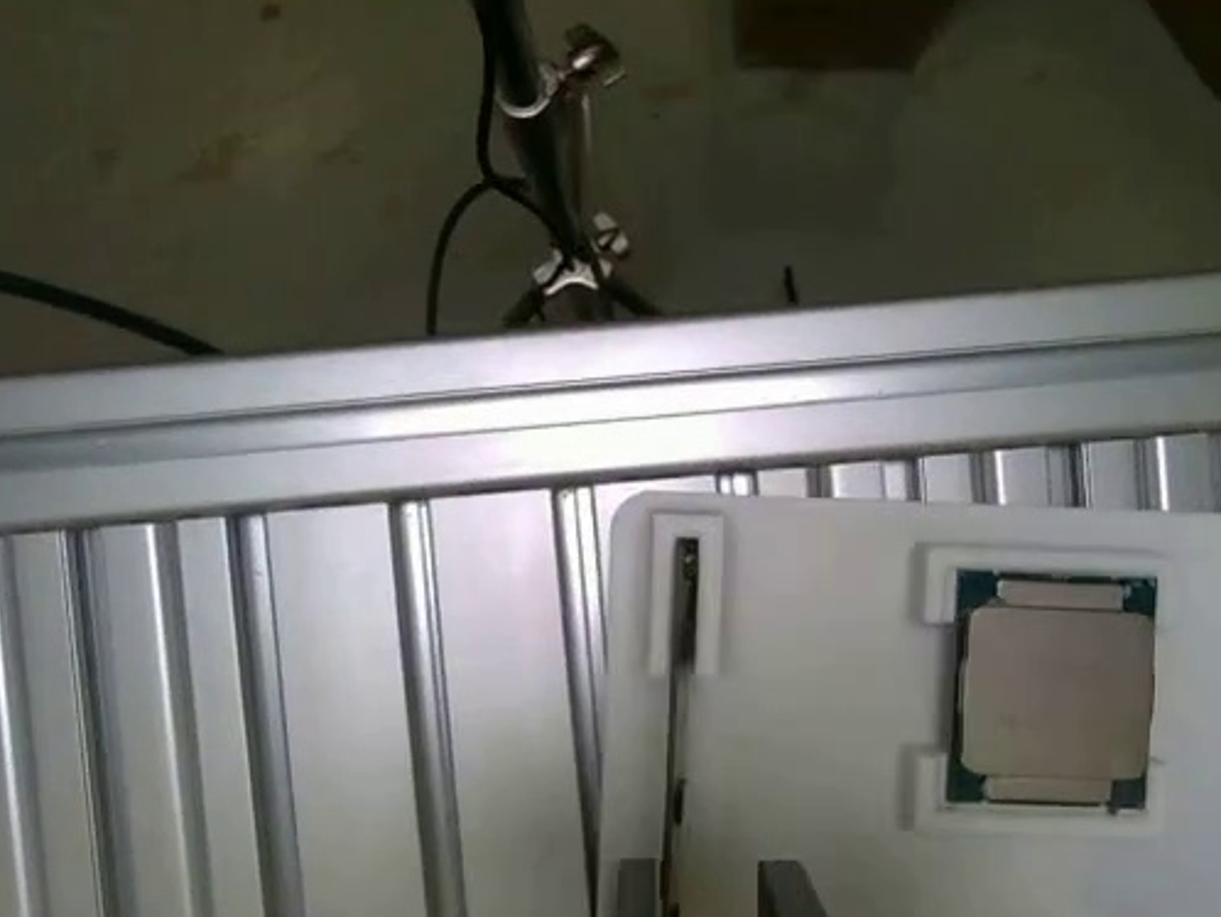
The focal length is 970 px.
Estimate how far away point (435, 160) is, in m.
1.09
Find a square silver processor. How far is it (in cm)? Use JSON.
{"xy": [1057, 670], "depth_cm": 21.3}
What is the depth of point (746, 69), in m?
1.10
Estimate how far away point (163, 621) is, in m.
0.23
